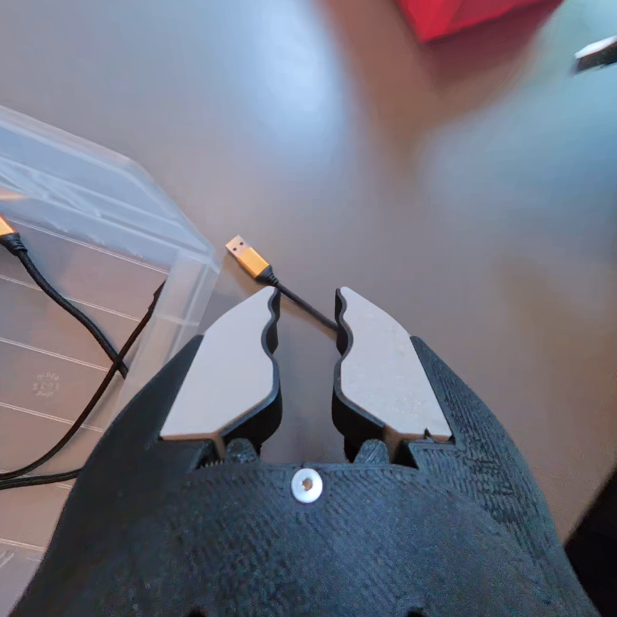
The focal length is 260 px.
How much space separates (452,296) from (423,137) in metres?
0.131

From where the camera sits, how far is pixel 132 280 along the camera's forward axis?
6.63 inches

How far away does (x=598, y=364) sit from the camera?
8.39 inches

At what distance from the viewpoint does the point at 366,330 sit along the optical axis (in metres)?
0.097

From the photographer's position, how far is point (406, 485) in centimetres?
5.0

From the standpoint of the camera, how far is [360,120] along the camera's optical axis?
203mm

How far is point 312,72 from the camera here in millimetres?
201

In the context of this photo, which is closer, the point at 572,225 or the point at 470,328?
the point at 470,328

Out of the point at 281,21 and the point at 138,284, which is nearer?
the point at 138,284

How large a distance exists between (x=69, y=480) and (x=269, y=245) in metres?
0.185

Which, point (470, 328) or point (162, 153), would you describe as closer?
point (162, 153)

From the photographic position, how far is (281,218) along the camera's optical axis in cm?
18.7

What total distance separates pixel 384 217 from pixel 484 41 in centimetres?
19.3

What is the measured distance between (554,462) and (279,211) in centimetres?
28.3

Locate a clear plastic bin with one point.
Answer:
(100, 213)

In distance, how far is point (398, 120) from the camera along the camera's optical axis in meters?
0.208

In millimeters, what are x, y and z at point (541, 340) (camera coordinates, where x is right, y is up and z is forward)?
(187, -26, 208)

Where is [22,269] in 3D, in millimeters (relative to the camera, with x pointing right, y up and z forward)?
(-175, 24, 158)
